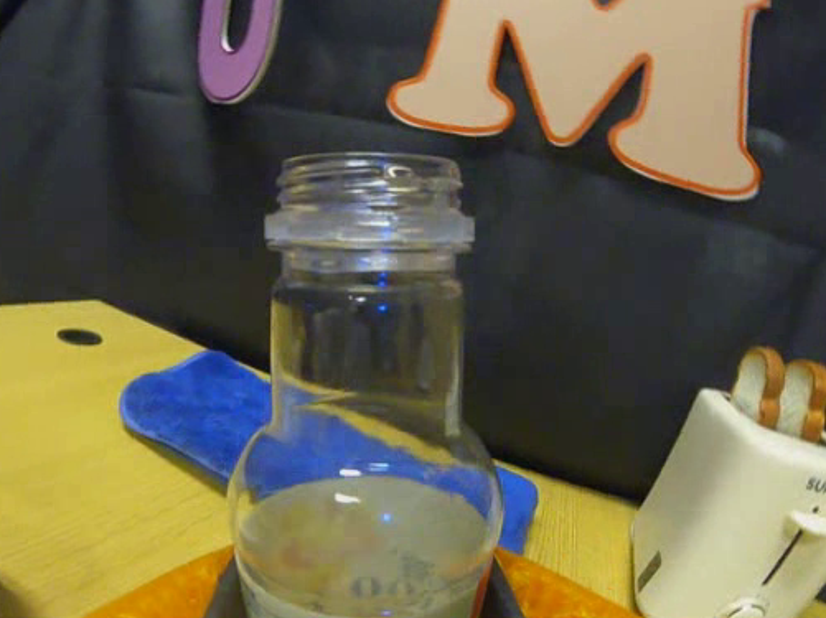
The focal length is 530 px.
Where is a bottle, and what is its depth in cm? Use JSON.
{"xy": [366, 496], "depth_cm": 9.7}
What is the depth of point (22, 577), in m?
0.203
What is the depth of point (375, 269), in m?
0.094
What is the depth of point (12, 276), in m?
0.842
